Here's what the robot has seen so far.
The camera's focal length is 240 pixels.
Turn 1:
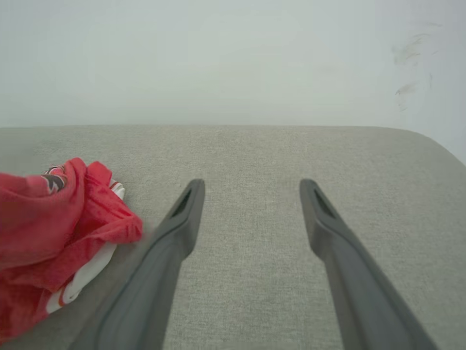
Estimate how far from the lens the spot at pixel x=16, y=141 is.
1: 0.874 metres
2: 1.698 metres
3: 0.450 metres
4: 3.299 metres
3

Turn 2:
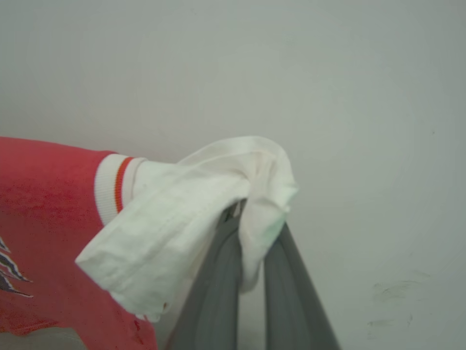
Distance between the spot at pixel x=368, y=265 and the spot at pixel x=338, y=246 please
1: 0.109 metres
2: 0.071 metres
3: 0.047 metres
2

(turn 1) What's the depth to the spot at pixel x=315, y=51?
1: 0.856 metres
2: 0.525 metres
2

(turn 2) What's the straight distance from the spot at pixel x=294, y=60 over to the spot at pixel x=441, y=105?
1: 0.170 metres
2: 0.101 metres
1

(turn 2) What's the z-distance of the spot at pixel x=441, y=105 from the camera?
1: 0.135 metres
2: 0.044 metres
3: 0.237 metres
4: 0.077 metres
3

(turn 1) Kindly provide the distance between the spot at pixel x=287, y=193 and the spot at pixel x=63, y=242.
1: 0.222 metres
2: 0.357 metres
1

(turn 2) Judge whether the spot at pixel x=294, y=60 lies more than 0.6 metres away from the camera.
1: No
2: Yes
1

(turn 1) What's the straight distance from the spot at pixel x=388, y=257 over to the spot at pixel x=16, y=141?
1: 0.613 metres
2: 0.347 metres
1

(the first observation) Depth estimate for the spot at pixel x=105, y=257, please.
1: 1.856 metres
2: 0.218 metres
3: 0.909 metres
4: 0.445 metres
2

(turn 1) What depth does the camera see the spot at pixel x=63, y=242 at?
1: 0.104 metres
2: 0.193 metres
2

